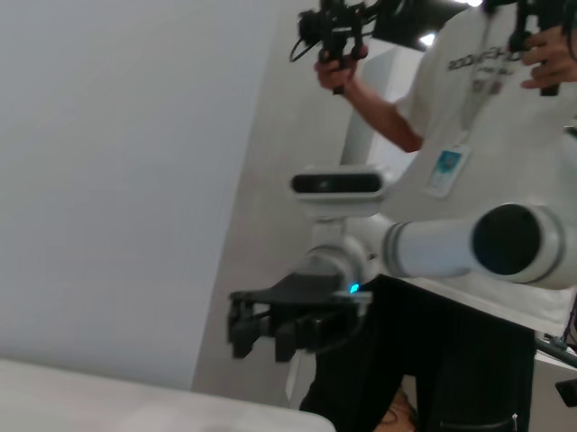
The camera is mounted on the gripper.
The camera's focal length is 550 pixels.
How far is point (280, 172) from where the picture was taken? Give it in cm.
185.9 cm.

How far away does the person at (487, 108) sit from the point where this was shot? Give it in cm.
97.4 cm.

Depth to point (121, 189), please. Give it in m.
0.738 m.

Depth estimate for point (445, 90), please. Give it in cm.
106.2 cm.

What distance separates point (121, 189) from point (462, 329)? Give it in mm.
594 mm.

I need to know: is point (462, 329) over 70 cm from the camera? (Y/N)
Y.

